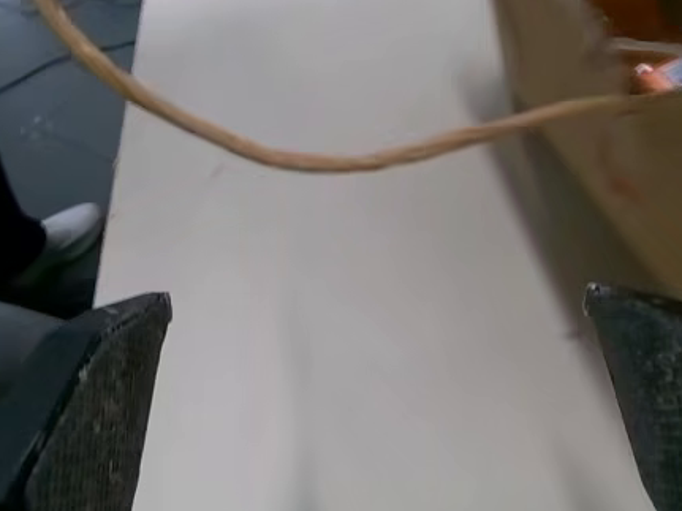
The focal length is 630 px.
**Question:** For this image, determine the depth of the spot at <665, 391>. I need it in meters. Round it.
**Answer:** 0.08 meters

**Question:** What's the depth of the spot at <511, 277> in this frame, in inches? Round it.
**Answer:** 9 inches

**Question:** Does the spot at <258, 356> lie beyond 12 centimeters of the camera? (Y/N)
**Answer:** Y

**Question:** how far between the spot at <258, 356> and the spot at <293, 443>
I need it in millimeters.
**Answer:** 34 millimeters

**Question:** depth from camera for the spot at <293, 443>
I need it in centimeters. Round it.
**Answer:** 20 centimeters

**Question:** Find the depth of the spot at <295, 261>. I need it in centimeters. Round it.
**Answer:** 24 centimeters

